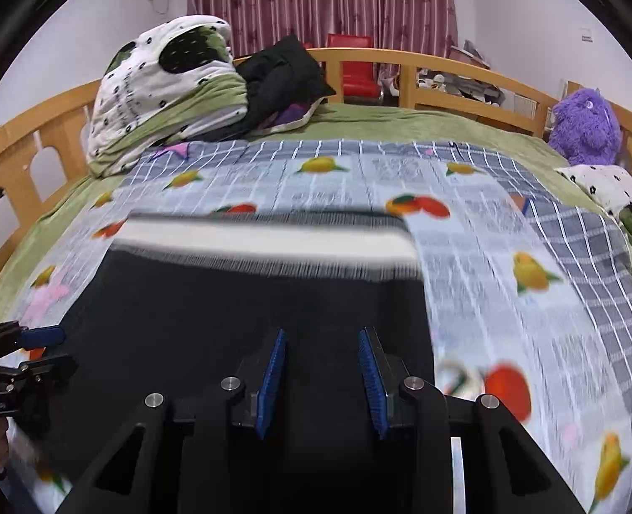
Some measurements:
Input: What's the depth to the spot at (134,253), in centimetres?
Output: 20.0 cm from the camera.
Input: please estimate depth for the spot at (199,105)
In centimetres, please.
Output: 51.1 cm from the camera.
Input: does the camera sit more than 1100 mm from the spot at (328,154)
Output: No
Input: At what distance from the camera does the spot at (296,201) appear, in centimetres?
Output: The camera is 33.1 cm from the spot at (296,201).
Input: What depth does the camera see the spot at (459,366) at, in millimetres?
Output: Around 154 mm.
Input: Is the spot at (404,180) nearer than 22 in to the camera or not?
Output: Yes
